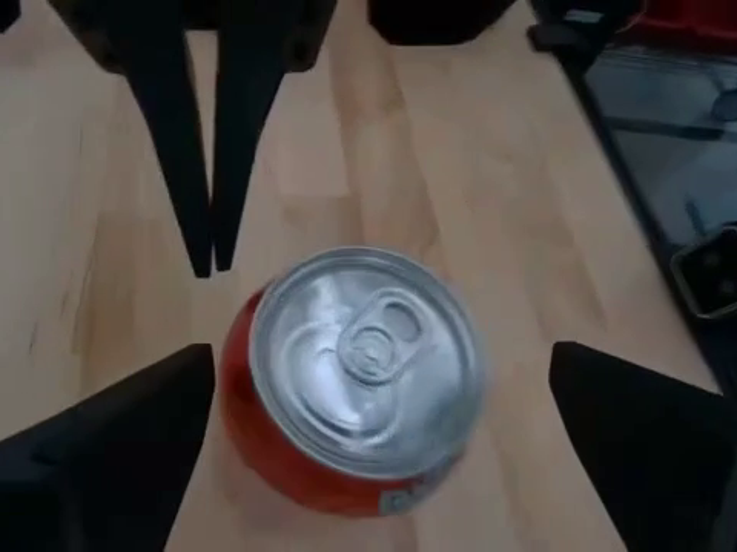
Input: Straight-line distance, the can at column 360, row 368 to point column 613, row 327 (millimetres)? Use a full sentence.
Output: Point column 613, row 327 lies at a distance from the can at column 360, row 368 of about 234 mm.
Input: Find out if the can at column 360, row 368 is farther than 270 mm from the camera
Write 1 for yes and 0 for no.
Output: 0
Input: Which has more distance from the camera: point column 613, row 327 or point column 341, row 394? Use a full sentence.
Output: Of point column 341, row 394 and point column 613, row 327, the one with the larger depth is point column 613, row 327.
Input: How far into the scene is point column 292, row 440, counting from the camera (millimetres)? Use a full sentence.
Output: Point column 292, row 440 lies at roughly 104 mm from the camera.
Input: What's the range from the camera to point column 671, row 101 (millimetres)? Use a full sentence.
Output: The range from the camera to point column 671, row 101 is 2087 mm.
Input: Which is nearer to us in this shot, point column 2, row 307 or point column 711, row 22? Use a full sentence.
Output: Between point column 2, row 307 and point column 711, row 22, the one that comes first in depth is point column 2, row 307.
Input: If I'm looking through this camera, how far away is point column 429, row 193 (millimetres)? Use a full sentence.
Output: The picture puts point column 429, row 193 at a depth of 311 mm.
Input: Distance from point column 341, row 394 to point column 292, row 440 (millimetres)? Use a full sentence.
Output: distance from point column 292, row 440 to point column 341, row 394 is roughly 15 mm
